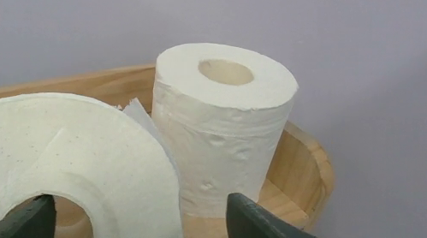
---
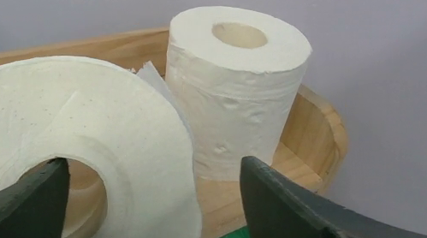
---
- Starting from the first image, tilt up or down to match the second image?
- down
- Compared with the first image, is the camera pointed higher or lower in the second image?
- lower
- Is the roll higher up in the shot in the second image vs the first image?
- yes
